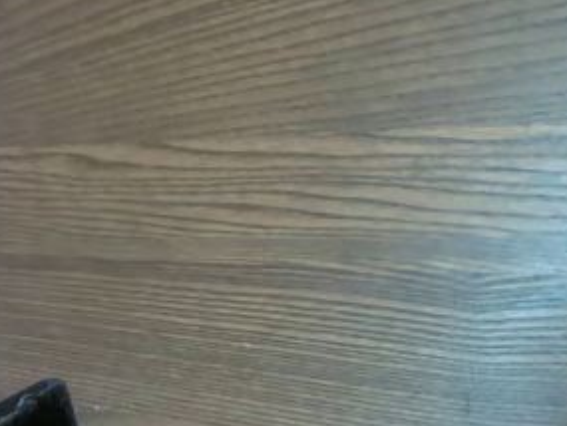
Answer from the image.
[request] What's the depth to the spot at pixel (530, 425)?
a. 205 millimeters
b. 288 millimeters
[reply] b
[request] Length of the straight line joining the spot at pixel (412, 411) and the spot at pixel (530, 425)?
a. 57 millimeters
b. 94 millimeters
c. 155 millimeters
d. 255 millimeters
[reply] a
[request] am i right that the spot at pixel (412, 411) is further from camera than the spot at pixel (80, 341)
a. No
b. Yes
[reply] a
[request] Is the gap between the camera and the spot at pixel (38, 176) smaller than 210 millimeters?
a. No
b. Yes
[reply] a
[request] Say the depth of the spot at pixel (325, 40).
a. 365 millimeters
b. 731 millimeters
c. 182 millimeters
[reply] a
[request] what is distance of the spot at pixel (470, 265) to the camera
a. 469 millimeters
b. 135 millimeters
c. 204 millimeters
d. 309 millimeters
[reply] d
[request] If I'm looking through this camera, how far away is the spot at pixel (528, 34)?
a. 151 millimeters
b. 307 millimeters
[reply] b
[request] Using depth, how far is the spot at pixel (80, 341) from the spot at pixel (38, 176)?
a. 117 millimeters
b. 429 millimeters
c. 224 millimeters
d. 61 millimeters
[reply] a
